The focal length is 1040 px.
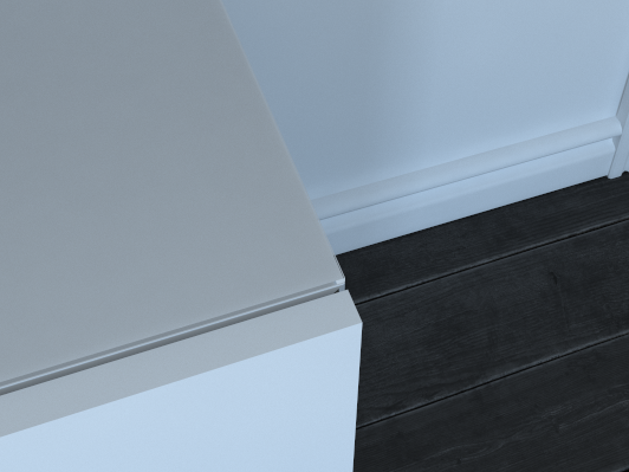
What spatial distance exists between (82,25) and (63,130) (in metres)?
1.03

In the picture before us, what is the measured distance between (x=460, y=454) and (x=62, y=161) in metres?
9.10

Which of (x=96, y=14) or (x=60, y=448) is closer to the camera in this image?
(x=60, y=448)

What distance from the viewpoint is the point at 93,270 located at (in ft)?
33.0

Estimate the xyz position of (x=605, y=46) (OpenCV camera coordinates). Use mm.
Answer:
(406, -261, 1410)

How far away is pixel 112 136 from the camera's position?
10.2 metres

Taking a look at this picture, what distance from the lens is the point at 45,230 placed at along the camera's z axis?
32.6 feet

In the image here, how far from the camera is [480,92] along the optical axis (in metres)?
1.40

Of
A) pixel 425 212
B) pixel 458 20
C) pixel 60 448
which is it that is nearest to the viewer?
pixel 60 448

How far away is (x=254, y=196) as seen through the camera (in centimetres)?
1054

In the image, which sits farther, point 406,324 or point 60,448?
point 406,324

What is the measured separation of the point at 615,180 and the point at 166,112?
9.02 m

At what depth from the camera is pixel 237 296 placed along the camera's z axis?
10.4 meters

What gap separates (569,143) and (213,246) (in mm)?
8991

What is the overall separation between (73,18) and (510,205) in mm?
9040

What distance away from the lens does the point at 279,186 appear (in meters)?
10.6

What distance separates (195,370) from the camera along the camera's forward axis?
59cm

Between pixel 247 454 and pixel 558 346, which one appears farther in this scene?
pixel 558 346

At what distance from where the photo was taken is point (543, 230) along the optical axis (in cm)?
157

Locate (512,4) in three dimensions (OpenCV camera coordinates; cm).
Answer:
(25, -29, 128)

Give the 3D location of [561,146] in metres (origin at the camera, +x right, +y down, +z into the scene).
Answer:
(0.36, -0.13, 1.52)

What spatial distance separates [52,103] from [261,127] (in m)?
2.05

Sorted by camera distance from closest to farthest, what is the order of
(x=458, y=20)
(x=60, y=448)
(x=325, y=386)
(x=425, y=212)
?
(x=60, y=448) → (x=325, y=386) → (x=458, y=20) → (x=425, y=212)
